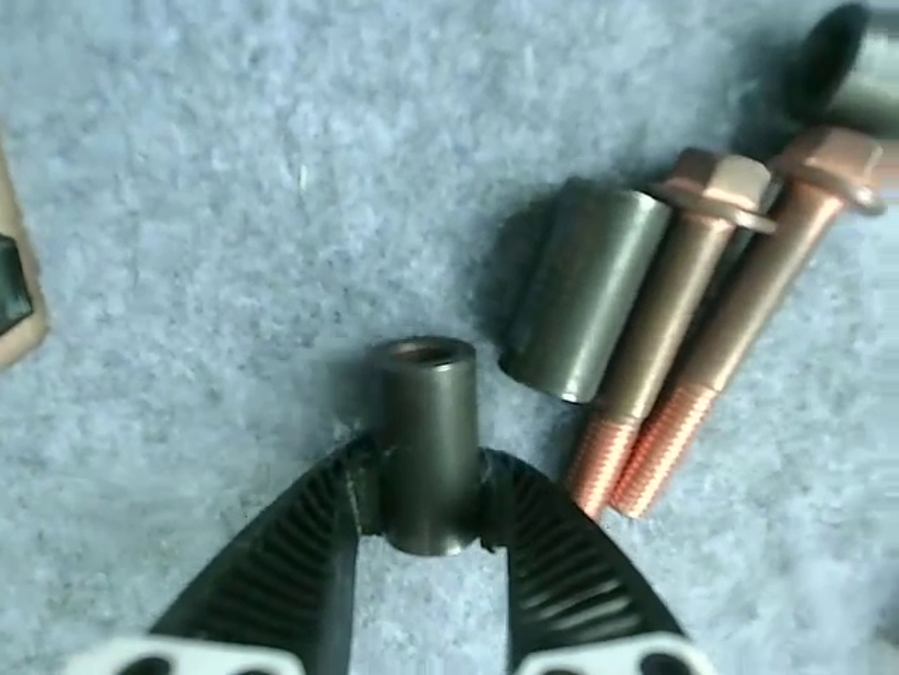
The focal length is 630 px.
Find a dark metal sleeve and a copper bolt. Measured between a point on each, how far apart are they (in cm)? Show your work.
Dark metal sleeve: at (426, 422), depth ≈ 9.9 cm
Copper bolt: at (829, 165), depth ≈ 9.5 cm
Gap in the image plane ≈ 7.2 cm
Depth gap = 9.9 - 9.5 = 0.4 cm
Total distance = √(gap in the image plane² + depth gap²) = √(7.2² + 0.4²) = 7.2 cm
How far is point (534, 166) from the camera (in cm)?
10.7
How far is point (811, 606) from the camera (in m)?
0.134
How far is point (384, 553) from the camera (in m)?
0.126
